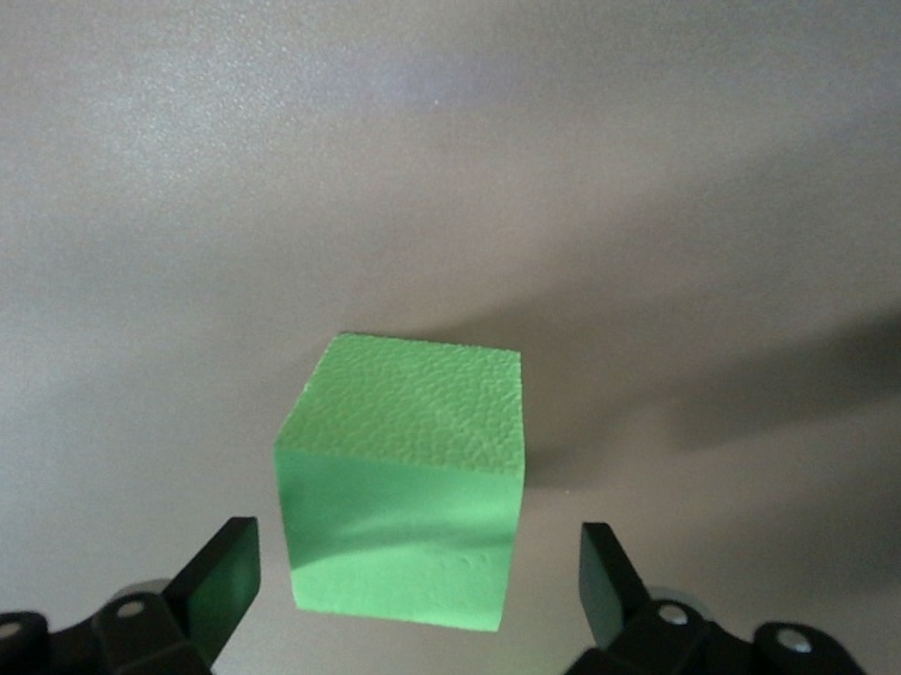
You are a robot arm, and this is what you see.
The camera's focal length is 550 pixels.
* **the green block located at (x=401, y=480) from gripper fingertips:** 1.7 inches
